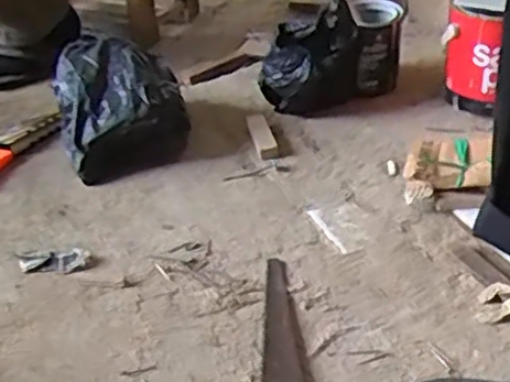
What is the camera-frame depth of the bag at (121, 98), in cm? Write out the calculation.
Edge pixels: (84, 30), (142, 163)
Real size across the view: about 20.8 cm
Size in the image = sqrt((142 - 84)^2 + (163 - 30)^2) = 145 px
Focal length: about 720 px
Distance from the camera = focal length * real size / size in the image = 720 * 20.8 / 145 = 103.3 cm
